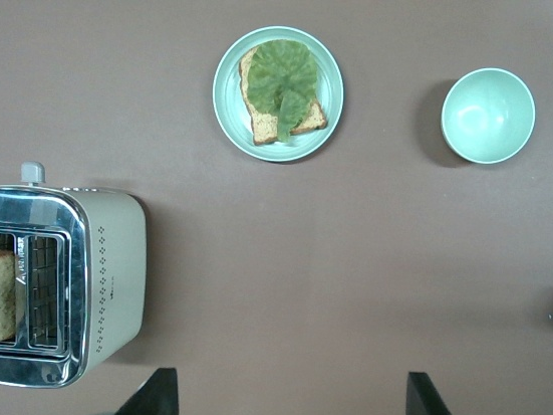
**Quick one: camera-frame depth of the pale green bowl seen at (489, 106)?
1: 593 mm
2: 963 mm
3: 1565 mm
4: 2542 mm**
1: 593 mm

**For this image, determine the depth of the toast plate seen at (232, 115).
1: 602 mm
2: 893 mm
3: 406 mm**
1: 602 mm

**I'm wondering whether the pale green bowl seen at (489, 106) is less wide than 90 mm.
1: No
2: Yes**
1: No

